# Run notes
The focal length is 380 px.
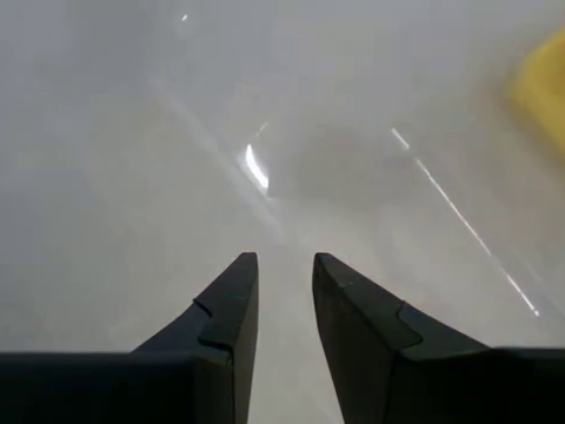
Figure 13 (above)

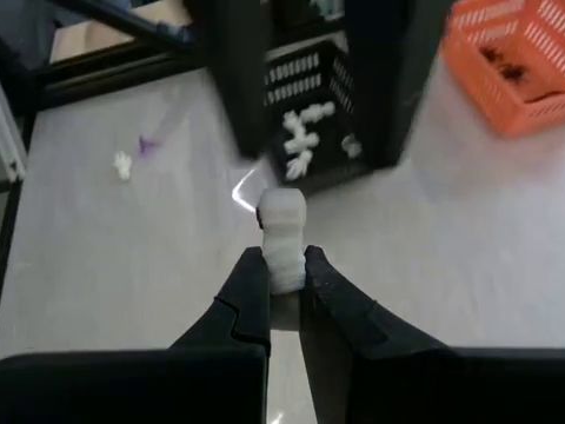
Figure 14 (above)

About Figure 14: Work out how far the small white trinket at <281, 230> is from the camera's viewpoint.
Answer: 9.5 centimeters
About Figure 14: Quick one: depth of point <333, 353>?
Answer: 7.2 centimeters
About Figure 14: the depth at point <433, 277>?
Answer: 31.9 centimeters
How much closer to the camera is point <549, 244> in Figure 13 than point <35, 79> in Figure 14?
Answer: 21.9 centimeters
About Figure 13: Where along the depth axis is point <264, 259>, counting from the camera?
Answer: 28.3 centimeters
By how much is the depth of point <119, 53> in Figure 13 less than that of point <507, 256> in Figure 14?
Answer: 5.2 centimeters
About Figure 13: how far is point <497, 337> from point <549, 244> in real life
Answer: 7.1 centimeters
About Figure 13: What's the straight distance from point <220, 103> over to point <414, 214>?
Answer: 15.3 centimeters
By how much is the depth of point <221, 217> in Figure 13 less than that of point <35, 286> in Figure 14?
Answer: 7.5 centimeters
